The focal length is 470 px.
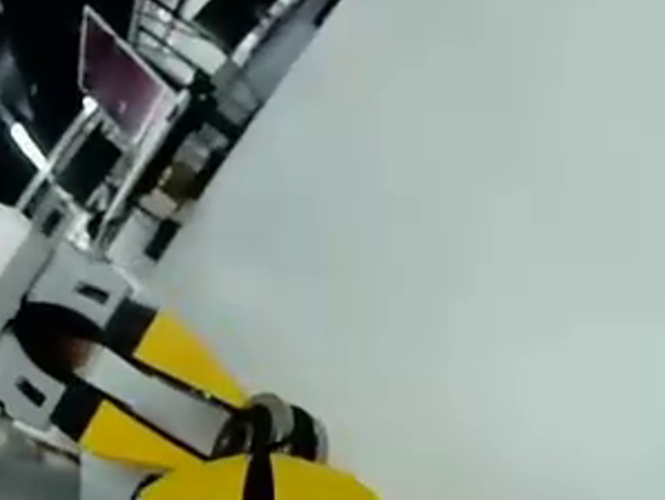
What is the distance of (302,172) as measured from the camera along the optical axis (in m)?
0.335

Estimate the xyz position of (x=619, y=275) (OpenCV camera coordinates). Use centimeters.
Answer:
(6.7, 0.7, 9.4)

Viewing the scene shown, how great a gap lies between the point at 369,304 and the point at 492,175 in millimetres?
64

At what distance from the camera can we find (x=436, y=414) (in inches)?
4.54

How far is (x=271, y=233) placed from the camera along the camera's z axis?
12.25 inches

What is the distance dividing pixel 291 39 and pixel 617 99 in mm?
2274

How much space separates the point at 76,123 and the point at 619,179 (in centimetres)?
613.1

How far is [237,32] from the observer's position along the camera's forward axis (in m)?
2.603

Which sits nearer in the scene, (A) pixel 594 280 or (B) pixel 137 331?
(A) pixel 594 280

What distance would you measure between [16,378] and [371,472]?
0.475 ft

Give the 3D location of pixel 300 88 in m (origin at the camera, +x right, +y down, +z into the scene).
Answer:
(-0.036, -0.200, 0.559)

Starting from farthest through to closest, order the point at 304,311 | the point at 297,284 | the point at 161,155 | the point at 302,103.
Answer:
the point at 161,155
the point at 302,103
the point at 297,284
the point at 304,311

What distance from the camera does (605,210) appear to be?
10.7cm

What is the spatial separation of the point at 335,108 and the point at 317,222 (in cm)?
14.8

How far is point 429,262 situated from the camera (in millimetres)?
158

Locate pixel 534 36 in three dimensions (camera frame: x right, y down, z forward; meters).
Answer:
(0.093, -0.091, 0.180)

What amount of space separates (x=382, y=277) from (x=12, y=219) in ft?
0.492

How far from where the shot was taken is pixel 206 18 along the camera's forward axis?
2.523 meters

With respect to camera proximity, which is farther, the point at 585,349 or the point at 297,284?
the point at 297,284

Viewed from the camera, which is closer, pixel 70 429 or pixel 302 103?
pixel 70 429

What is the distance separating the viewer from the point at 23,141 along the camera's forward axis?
437.4cm

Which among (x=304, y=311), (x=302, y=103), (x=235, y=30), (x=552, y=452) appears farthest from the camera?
(x=235, y=30)

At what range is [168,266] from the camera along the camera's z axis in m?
0.551
